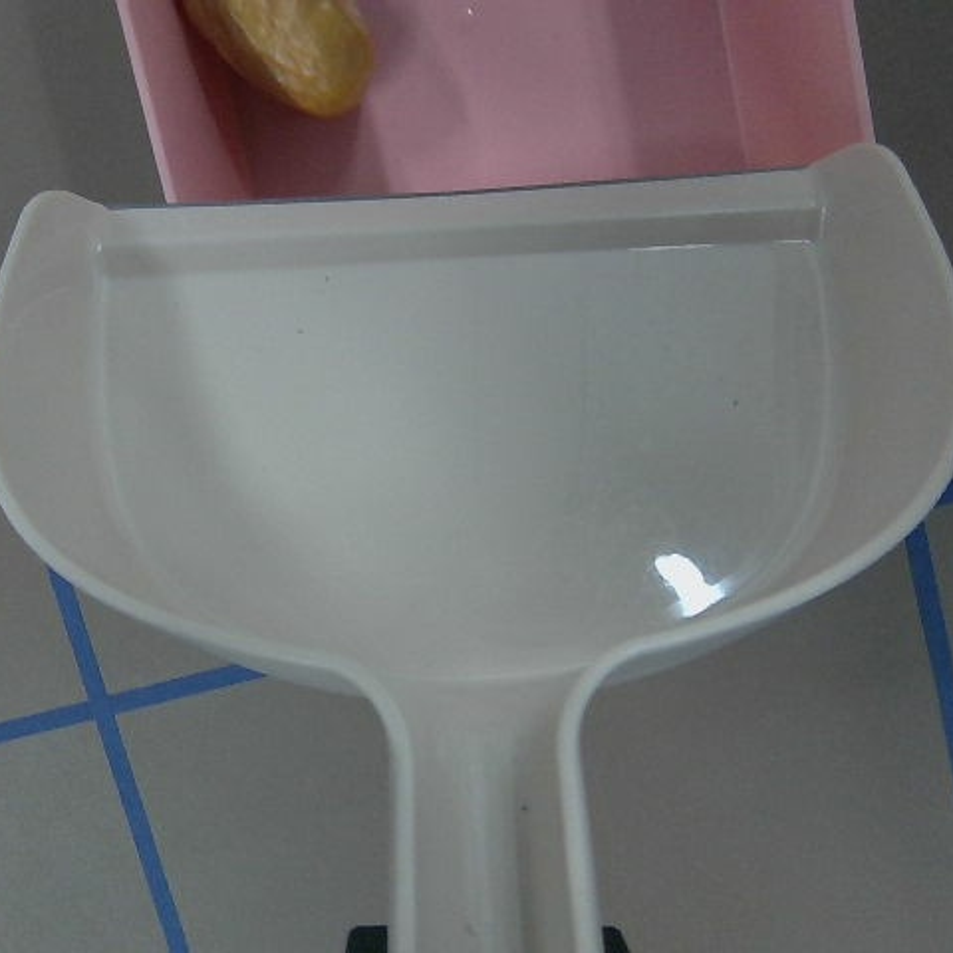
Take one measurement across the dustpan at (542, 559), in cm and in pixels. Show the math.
Actual size ~ 14.8 cm
Edges: (76, 587), (902, 538)
Size in the image = sqrt((902 - 76)**2 + (587 - 538)**2) = 827 px
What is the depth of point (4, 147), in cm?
42.8
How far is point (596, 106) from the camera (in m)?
0.404
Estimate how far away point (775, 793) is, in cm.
44.6
